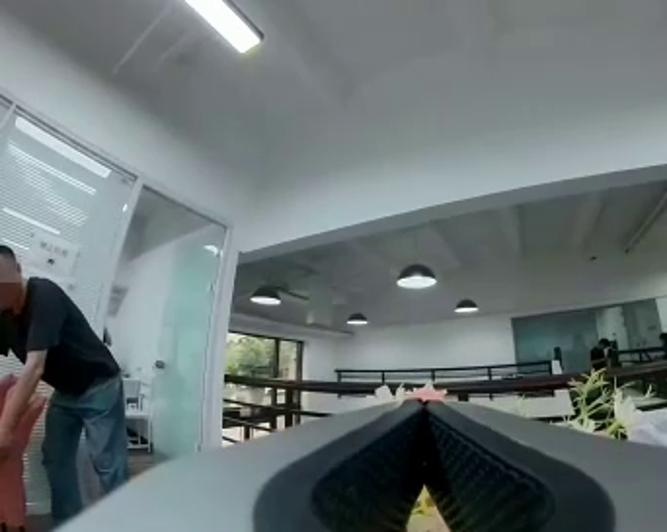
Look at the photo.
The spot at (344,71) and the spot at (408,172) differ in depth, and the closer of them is the spot at (408,172).
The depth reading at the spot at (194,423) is 2.45 metres.
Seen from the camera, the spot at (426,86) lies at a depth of 2.30 metres.
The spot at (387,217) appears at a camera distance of 2.15 metres.
